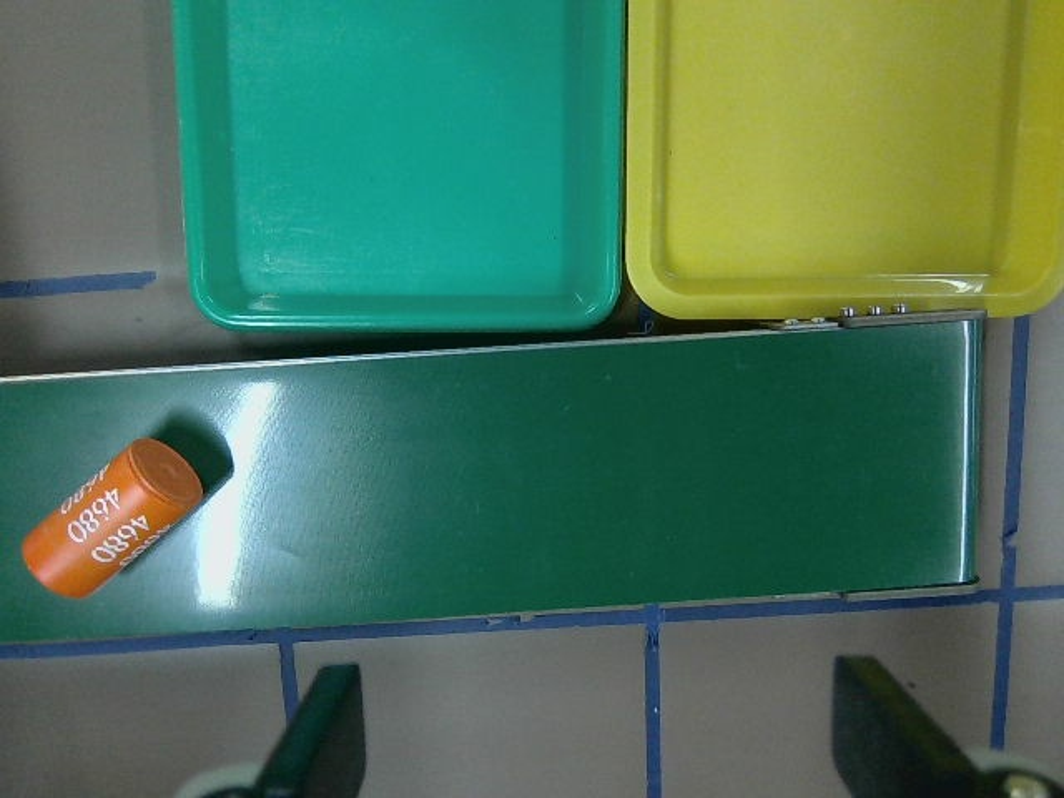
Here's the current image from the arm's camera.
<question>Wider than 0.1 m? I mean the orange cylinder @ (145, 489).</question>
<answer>nope</answer>
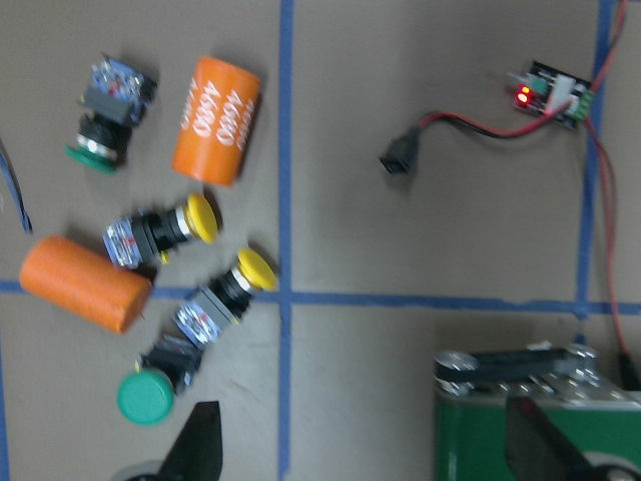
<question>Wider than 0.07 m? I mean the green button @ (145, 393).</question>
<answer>nope</answer>
